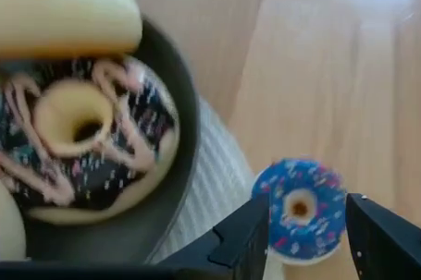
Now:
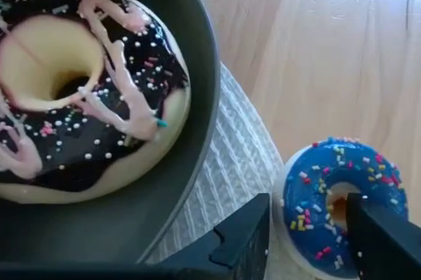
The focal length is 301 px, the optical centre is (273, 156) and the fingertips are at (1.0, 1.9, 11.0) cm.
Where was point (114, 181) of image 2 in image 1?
[125, 204]
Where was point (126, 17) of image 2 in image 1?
[127, 77]
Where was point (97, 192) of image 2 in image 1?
[113, 212]
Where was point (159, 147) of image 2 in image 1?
[157, 176]
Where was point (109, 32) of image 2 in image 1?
[116, 90]
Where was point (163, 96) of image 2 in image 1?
[158, 138]
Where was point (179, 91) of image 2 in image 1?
[171, 132]
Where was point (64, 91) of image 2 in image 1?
[82, 134]
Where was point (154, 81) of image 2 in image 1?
[151, 128]
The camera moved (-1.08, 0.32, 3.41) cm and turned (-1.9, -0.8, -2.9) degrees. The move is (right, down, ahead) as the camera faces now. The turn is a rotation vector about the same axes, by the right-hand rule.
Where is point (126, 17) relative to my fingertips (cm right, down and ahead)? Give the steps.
Match in image 1: (127, 77)
Lens distortion: small
With the camera's turn undone = (127, 77) rotated by (1.9, 0.8, 2.9) degrees = (135, 60)
Disparity in y = 60 − 17 = 43 px
Pixels from centre = 60 − 156 = -96 px
Depth = (focal length × move down − pixels from centre × move ahead) ÷ disparity = (301 × 0.32 − (-96) × 3.41) ÷ 43 = (96.32 − (-327.36)) ÷ 43 = 423.68 ÷ 43 = 9.9 cm
Right of the camera = (x − centre x) × depth ÷ focal length = (126 − 273) × 9.9 ÷ 301 = -4.8 cm
Down from the camera = (y − centre y) × depth ÷ focal length = (17 − 156) × 9.9 ÷ 301 = -4.6 cm
Offset = (right, down, depth) − fingertips = (-4.8, -4.6, 9.9) − (1.0, 1.9, 11.0) = (-5.8, -6.5, -1.1) cm
Is that point where the fingertips would close? no
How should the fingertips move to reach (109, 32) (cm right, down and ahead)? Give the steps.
Match in image 1: (116, 90)
Lens distortion: small
With the camera's turn undone = (116, 90) rotated by (1.9, 0.8, 2.9) degrees = (124, 72)
Disparity in y = 72 − 32 = 40 px
Pixels from centre = 72 − 156 = -84 px
Depth = (focal length × move down − pixels from centre × move ahead) ÷ disparity = (301 × 0.32 − (-84) × 3.41) ÷ 40 = (96.32 − (-286.44)) ÷ 40 = 382.76 ÷ 40 = 9.6 cm
Right of the camera = (x − centre x) × depth ÷ focal length = (109 − 273) × 9.6 ÷ 301 = -5.2 cm
Down from the camera = (y − centre y) × depth ÷ focal length = (32 − 156) × 9.6 ÷ 301 = -4.0 cm
Offset = (right, down, depth) − fingertips = (-5.2, -4.0, 9.6) − (1.0, 1.9, 11.0) = (-6.2, -5.9, -1.4) cm
Is that point where the fingertips would close? no
